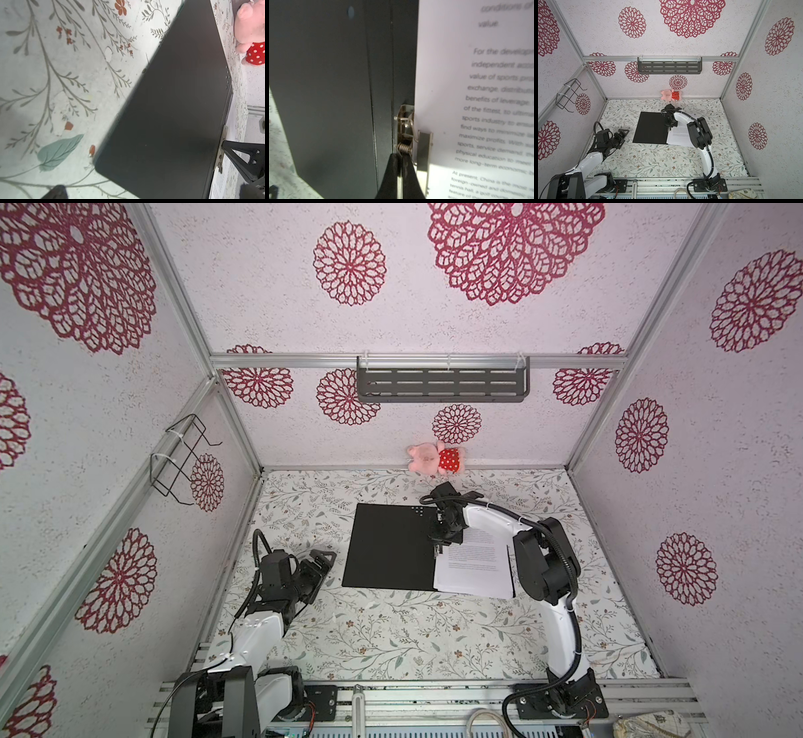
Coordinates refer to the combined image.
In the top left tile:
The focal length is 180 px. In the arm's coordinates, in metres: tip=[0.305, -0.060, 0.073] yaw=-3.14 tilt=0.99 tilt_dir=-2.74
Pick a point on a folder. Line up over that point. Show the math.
Folder: at (173, 113)
Spot straight below the gripper: (76, 157)
Gap right in the image ~ 0.139 m
Gap up in the image ~ 0.003 m
Image right, in the arm's axes = (cos(yaw), sin(yaw)) = (cos(-3.14), sin(-3.14)) = (-1.000, -0.002)
Image up, in the arm's axes = (-sin(yaw), cos(yaw)) = (0.002, -1.000)
Move = gap right * image right + gap up * image up = 0.139 * (-1.000, -0.002) + 0.003 * (0.002, -1.000) = (-0.139, -0.003) m
Goal = tip + move = (0.305, -0.060) + (-0.139, -0.003) = (0.166, -0.063) m
Length of the move = sqrt((-0.139)**2 + (-0.003)**2) = 0.139 m
Lined up before moving (within 0.02 m)? 0.139 >= 0.02, so no
